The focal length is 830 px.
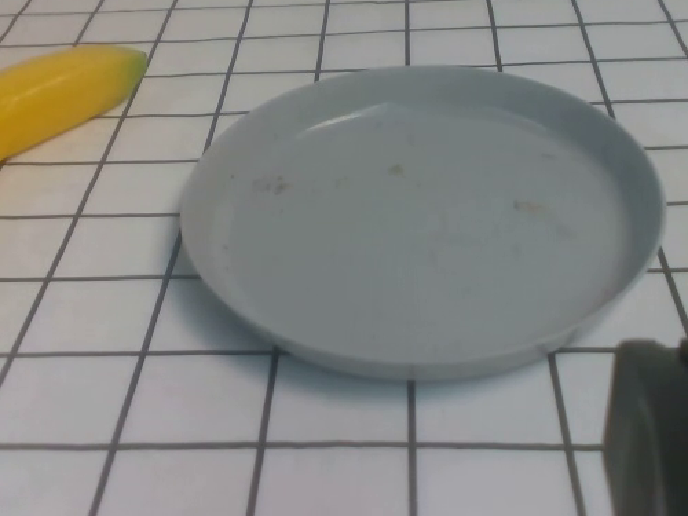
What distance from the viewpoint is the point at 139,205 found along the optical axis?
0.367 metres

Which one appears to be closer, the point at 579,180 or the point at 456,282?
the point at 456,282

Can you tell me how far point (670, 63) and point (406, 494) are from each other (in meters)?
0.283

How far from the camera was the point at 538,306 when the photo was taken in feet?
0.992

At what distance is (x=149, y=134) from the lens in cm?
41.0

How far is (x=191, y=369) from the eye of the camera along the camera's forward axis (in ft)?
0.969

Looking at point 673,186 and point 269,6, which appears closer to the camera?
point 673,186

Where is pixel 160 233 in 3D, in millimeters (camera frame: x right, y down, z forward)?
(-77, -10, 353)

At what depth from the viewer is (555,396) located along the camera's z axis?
27.4 cm

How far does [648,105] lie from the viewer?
0.398m

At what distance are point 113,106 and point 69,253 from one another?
0.365ft

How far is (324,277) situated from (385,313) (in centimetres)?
3.1

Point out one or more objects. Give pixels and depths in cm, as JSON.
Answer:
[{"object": "grey-blue plate", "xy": [423, 212], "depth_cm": 34.7}]

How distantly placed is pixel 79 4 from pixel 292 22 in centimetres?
14.1

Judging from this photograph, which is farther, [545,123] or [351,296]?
[545,123]

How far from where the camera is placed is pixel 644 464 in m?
0.101

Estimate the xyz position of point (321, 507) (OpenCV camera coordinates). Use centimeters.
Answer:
(-0.7, 7.4, 25.1)

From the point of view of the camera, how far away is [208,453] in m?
0.268
